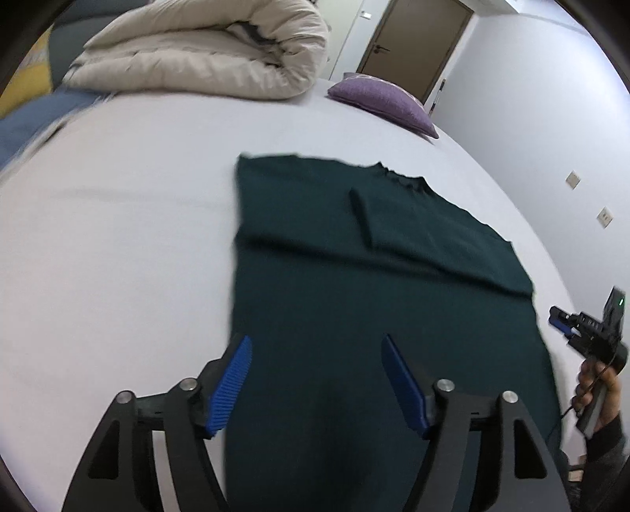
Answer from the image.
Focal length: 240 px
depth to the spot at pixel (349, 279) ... 0.217 metres
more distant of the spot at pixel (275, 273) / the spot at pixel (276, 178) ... the spot at pixel (276, 178)
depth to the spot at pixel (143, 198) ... 0.208 metres
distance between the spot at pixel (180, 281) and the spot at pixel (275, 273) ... 0.079 metres
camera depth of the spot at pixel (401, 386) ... 0.084 metres
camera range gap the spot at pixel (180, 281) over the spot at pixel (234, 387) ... 0.087 metres
